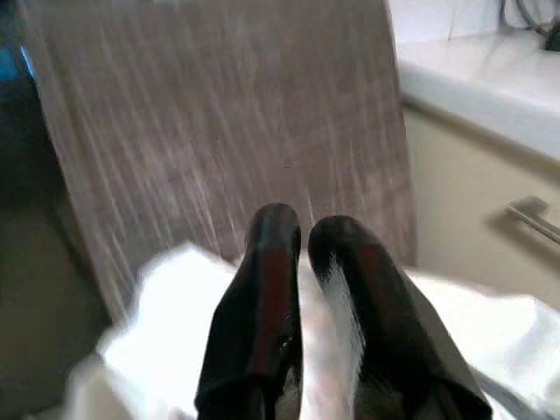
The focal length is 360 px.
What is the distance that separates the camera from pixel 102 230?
323 mm

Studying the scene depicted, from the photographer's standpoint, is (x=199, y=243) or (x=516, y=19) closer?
(x=199, y=243)

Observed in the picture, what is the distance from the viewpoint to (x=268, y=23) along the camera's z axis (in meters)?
0.348

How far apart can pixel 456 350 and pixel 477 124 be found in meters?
0.341

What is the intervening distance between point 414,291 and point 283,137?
313mm

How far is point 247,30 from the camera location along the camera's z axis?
34.3cm

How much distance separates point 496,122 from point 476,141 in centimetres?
3.1

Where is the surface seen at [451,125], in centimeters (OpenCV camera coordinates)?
(18.3, -8.6, 37.5)

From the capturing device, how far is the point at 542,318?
0.227 metres

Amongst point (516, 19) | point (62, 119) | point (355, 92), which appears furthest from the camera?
point (516, 19)

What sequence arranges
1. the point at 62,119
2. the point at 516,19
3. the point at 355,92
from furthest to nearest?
the point at 516,19, the point at 355,92, the point at 62,119

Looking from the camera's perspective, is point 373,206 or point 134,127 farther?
point 373,206

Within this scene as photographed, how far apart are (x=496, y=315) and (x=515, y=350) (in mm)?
22

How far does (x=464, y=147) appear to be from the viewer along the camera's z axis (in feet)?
1.212

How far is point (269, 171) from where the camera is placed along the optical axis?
37.2 centimetres

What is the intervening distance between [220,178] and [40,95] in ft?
0.563

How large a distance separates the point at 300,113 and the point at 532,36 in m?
0.413

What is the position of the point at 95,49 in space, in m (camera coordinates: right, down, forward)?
(-0.156, -0.133, 0.300)

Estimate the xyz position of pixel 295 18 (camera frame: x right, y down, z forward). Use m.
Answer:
(0.016, -0.188, 0.353)

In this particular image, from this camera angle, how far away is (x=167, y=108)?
32.7cm

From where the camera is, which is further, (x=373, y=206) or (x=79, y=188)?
(x=373, y=206)

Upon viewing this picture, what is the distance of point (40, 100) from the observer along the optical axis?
12.19 inches

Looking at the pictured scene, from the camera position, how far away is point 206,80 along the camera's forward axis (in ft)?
1.101
